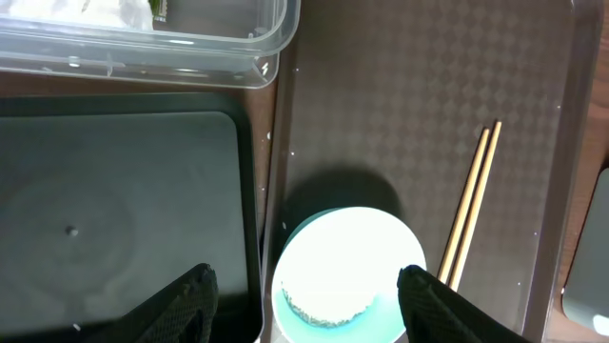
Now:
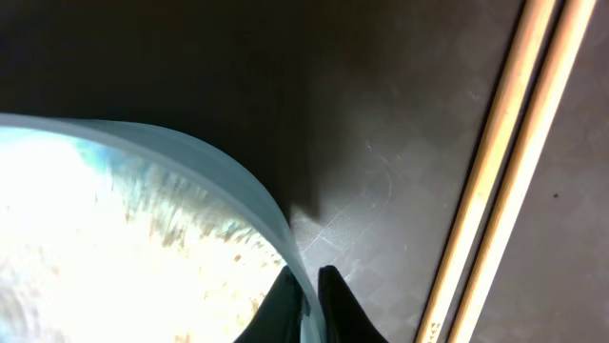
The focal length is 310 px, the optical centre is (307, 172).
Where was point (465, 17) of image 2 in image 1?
[449, 180]
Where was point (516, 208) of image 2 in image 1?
[466, 249]
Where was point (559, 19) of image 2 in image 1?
[475, 184]
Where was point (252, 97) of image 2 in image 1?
[387, 194]
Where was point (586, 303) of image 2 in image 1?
[497, 304]
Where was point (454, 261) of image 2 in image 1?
[444, 270]
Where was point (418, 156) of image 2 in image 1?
[433, 222]
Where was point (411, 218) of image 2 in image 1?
[429, 248]
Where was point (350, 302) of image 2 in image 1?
on the gripper
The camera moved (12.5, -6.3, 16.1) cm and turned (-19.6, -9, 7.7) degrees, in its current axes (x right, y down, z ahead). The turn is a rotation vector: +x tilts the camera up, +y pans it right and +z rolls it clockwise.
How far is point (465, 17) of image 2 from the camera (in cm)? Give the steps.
Match in image 1: (449, 180)
Lens distortion: small
Corrected for the turn = (449, 180) rotated by (19.6, 9, -7.7) degrees = (518, 39)
Disparity in x = 518 - 465 = 53 px
Pixels from centre = 518 - 307 = 211 px
Depth = (focal length * move right - pixels from centre * move ahead) / disparity = (310 * 12.5 - 211 * 16.1) / 53 = (3875 - 3397.1) / 53 = 477.9 / 53 = 9.0 cm
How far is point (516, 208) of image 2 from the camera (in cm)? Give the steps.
Match in image 1: (466, 249)
Lens distortion: small
Corrected for the turn = (466, 249) rotated by (19.6, 9, -7.7) degrees = (533, 116)
Disparity in y = 116 - 208 = -92 px
Pixels from centre = 116 - 172 = -56 px
Depth = (focal length * move down - pixels from centre * move ahead) / disparity = (310 * (-6.3) - (-56) * 16.1) / (-92) = (-1953 - (-901.6)) / (-92) = -1051.4 / (-92) = 11.4 cm
